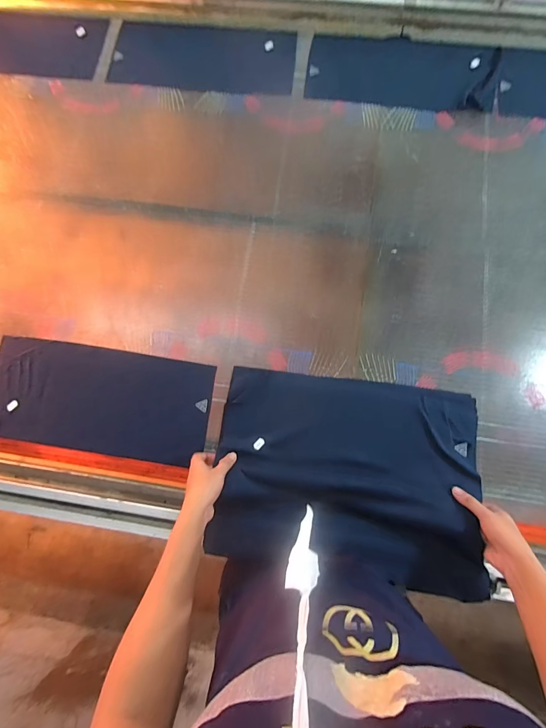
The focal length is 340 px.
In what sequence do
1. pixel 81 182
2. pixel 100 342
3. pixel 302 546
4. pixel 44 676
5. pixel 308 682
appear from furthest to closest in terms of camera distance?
pixel 44 676
pixel 81 182
pixel 100 342
pixel 302 546
pixel 308 682

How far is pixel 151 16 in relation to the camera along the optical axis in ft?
3.06

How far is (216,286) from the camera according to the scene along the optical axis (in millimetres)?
745

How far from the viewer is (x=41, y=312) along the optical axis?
2.513 ft

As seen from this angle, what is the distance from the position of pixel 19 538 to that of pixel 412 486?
1616 millimetres

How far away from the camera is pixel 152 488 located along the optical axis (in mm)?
673

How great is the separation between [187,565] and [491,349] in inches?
26.22

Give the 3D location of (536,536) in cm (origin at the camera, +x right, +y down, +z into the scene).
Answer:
(66.6, 43.5, 86.8)

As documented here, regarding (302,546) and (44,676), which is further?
(44,676)

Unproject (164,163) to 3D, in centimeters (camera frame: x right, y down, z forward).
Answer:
(-26.5, -48.8, 83.6)

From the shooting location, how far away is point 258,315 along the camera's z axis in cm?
72.5

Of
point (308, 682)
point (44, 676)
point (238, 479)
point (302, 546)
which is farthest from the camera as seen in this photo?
point (44, 676)

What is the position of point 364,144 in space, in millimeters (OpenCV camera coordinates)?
(216, -517, 808)

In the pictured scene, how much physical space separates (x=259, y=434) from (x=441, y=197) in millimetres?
662

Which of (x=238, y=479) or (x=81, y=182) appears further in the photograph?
(x=81, y=182)

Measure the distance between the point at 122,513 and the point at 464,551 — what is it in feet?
2.02

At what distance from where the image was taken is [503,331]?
69.4 cm

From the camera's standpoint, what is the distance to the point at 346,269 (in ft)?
2.46

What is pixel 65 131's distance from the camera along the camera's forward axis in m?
0.86

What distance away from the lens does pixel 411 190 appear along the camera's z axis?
773 mm

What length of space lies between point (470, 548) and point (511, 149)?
86.3 centimetres

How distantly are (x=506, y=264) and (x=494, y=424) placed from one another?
0.34 meters

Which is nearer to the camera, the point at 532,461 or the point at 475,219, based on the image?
the point at 532,461
